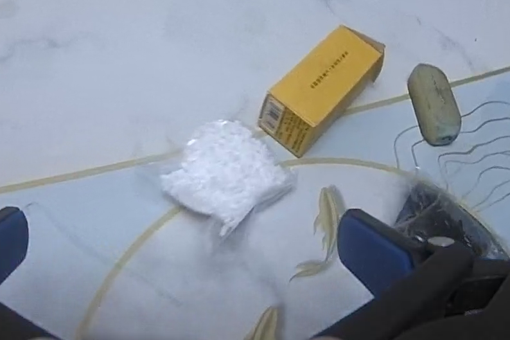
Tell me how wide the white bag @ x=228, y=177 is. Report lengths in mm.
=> 44 mm
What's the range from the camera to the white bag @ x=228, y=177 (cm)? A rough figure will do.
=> 22 cm
